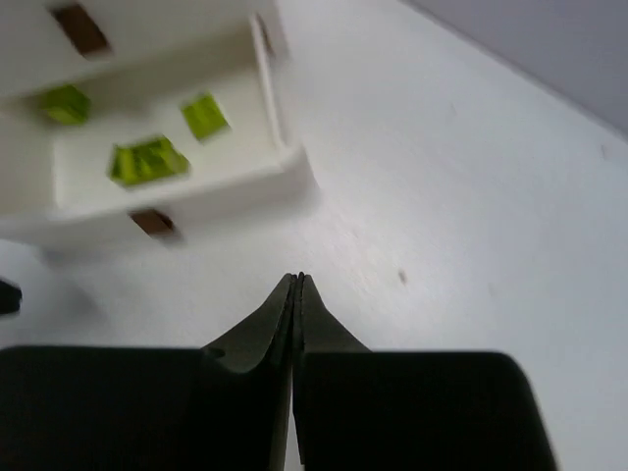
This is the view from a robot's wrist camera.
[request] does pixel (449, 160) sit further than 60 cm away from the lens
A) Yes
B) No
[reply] B
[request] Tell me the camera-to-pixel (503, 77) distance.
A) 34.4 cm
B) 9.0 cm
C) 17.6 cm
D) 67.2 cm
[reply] A
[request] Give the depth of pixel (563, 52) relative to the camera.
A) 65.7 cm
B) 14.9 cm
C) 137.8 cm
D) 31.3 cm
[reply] D
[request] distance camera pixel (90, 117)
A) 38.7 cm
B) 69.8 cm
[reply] A
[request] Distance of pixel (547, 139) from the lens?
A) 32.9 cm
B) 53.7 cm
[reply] A
